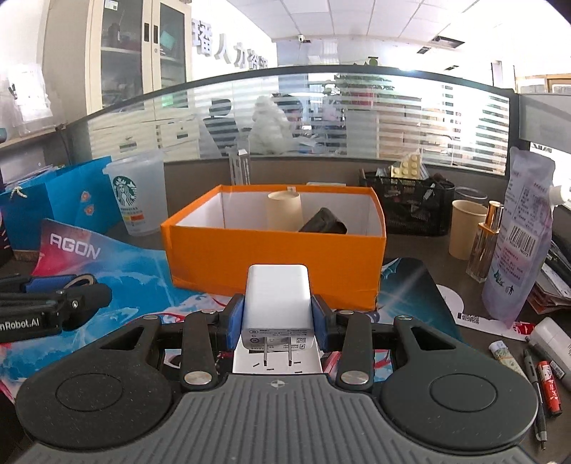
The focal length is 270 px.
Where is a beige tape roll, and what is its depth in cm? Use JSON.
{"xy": [284, 211], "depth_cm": 42.7}
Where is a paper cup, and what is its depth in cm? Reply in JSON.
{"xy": [466, 228], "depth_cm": 37.0}
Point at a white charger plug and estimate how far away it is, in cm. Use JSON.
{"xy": [277, 303], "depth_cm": 12.4}
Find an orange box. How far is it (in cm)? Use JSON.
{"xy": [274, 248], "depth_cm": 30.0}
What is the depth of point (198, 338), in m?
0.077
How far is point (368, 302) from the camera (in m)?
0.303
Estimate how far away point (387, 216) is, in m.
0.509
